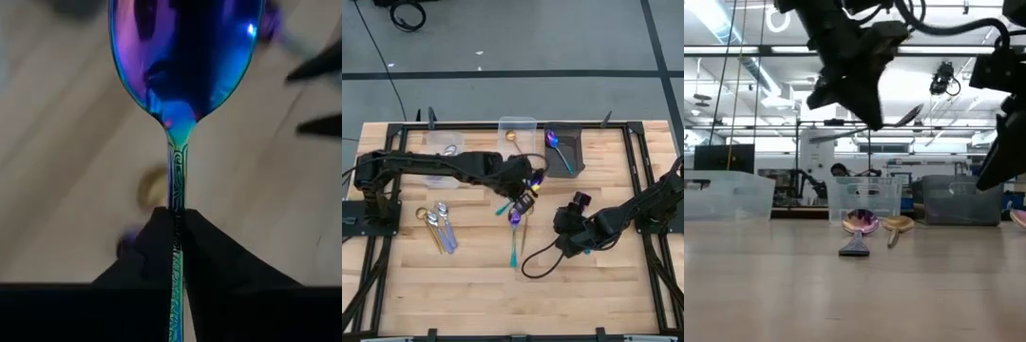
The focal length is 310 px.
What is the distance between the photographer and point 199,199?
254 millimetres

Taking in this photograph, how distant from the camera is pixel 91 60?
242mm

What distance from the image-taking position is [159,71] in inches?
3.97

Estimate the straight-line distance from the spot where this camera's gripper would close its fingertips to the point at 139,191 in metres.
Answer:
0.134

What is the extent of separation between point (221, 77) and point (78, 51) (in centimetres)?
17.5

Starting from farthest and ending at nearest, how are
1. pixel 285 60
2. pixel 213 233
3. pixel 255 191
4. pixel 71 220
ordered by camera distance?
pixel 285 60, pixel 255 191, pixel 71 220, pixel 213 233

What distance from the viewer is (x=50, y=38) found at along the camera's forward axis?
0.235m

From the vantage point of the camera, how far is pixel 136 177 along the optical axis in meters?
0.242

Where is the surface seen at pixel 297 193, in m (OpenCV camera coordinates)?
(0.111, 0.020, 0.278)

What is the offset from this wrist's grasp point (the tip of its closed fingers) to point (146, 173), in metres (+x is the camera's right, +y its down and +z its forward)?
(-0.023, -0.018, 0.134)

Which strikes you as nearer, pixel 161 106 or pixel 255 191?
pixel 161 106

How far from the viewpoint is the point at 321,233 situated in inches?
11.05

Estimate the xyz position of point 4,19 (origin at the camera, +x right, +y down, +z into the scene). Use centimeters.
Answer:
(-12.7, -11.6, 22.7)

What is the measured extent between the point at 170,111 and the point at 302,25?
0.259 meters

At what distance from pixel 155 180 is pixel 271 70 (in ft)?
0.501

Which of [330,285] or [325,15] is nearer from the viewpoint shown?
[330,285]

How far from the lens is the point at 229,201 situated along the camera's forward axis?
0.261m

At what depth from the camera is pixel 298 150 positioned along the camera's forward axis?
0.929 ft

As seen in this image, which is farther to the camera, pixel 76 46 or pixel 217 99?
pixel 76 46

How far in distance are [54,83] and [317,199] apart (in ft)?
0.805

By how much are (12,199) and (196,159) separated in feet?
0.474

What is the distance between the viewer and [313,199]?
28.2 centimetres

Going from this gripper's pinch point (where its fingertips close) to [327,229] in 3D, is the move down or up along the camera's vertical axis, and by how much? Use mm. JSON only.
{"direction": "down", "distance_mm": 32}

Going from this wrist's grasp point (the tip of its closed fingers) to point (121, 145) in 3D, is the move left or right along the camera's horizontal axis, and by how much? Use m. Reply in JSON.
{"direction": "left", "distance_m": 0.042}

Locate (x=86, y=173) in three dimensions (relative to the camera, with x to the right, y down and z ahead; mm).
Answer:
(-65, 2, 232)

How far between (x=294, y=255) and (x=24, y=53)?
27.6 cm

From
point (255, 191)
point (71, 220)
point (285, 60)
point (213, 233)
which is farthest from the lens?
point (285, 60)
